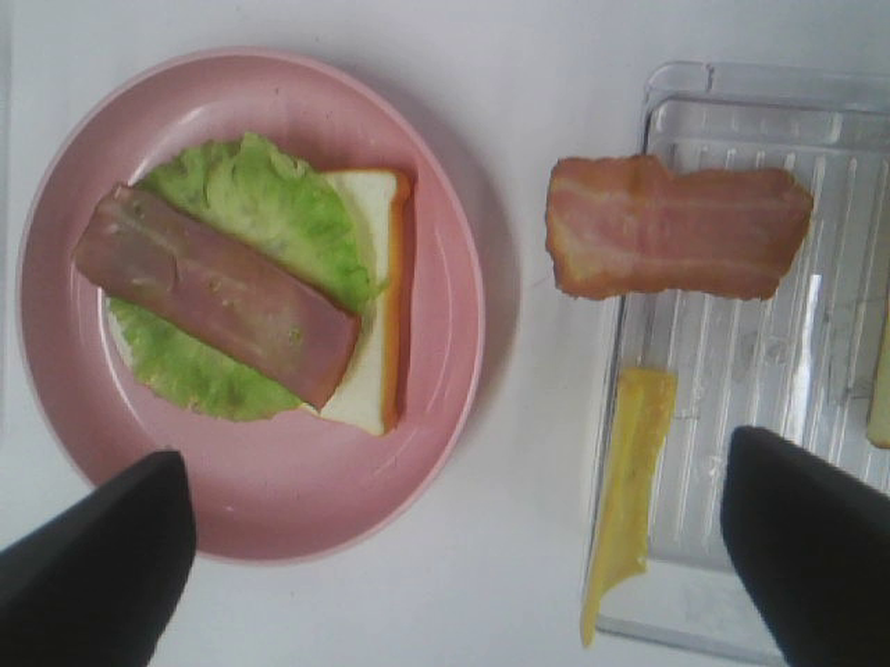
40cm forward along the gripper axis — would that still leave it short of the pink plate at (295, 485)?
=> no
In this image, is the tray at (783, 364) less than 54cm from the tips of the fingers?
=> yes
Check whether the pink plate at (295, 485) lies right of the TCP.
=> no
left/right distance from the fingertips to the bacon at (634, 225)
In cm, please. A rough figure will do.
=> right by 6cm
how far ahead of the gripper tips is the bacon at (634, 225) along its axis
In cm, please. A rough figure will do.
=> 12cm
